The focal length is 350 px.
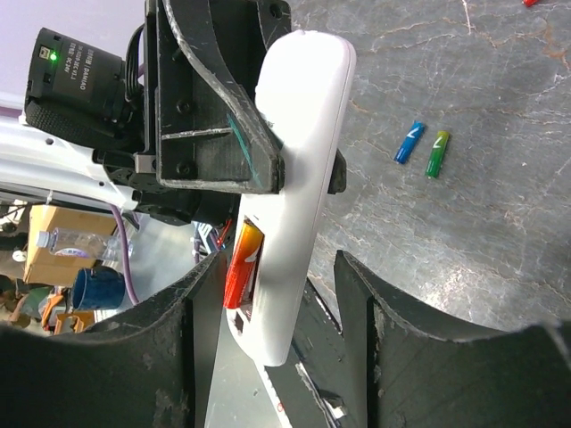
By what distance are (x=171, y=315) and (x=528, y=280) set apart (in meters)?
0.264

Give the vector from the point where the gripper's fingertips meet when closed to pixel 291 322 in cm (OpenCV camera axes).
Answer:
(0.5, 2.9, 0.2)

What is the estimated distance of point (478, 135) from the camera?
0.295 metres

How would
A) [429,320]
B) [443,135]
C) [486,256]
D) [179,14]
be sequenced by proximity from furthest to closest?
[443,135], [486,256], [179,14], [429,320]

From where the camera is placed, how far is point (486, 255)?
27.2 cm

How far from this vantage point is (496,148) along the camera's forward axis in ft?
0.926

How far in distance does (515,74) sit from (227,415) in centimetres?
48.5

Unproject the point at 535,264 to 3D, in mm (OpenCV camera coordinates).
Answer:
(181, 36, 248)

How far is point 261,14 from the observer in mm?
176

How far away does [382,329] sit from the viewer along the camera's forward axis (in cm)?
7.8

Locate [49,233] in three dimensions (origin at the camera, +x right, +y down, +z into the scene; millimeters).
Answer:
(-485, 39, 715)

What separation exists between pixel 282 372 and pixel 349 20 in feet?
1.426

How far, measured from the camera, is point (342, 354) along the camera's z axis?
347 millimetres

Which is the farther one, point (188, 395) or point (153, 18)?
point (153, 18)

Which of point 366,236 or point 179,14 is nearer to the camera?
point 179,14

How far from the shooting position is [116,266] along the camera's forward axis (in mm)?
821

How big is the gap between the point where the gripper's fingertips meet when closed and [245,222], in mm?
21

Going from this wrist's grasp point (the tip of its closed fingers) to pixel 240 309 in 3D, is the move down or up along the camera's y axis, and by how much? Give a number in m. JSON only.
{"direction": "down", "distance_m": 0.026}

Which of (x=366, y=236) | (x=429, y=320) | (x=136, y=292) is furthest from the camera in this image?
(x=136, y=292)

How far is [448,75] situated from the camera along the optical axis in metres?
0.325

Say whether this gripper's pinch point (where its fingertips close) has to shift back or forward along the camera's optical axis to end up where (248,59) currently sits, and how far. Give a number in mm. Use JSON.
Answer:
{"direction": "forward", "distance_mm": 38}

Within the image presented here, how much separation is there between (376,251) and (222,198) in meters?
0.245

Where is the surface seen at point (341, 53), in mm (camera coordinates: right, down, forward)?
(18, -51, 110)

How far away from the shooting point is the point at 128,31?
0.588 m

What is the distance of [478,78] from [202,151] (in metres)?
0.268

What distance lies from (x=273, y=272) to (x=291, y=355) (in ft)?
0.936
